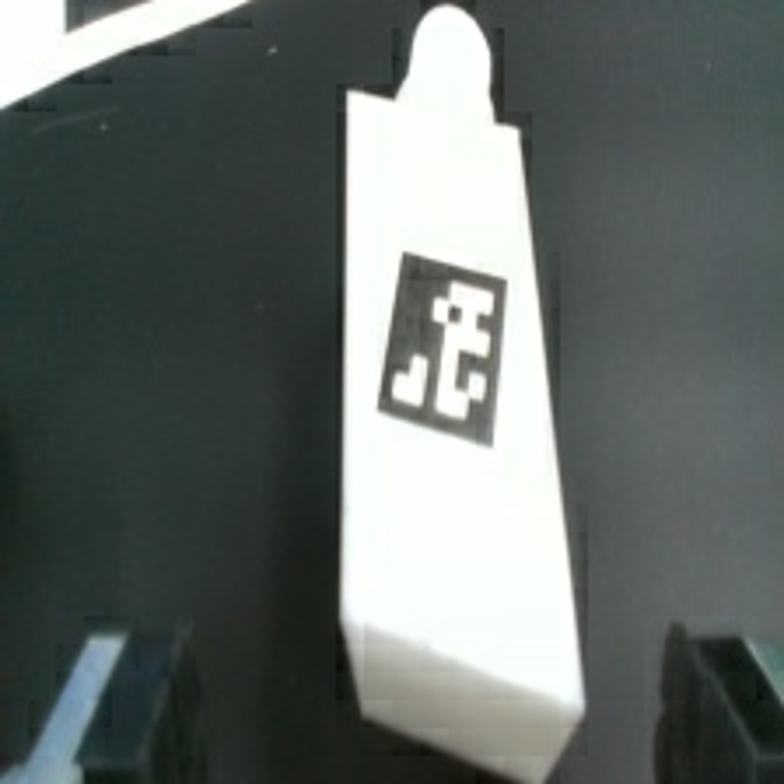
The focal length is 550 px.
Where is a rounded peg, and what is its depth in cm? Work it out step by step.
Pixel: (446, 54)
Edges: (411, 50), (493, 69)
Apparent size = √((493 - 411)² + (69 - 50)²) = 84 px
Real size ≈ 2.0 cm
Depth = focal length · real size / apparent size = 550 · 2.0 / 84 = 13.1 cm
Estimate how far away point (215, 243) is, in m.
0.148
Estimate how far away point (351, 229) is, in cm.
10.3
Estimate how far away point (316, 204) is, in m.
0.151
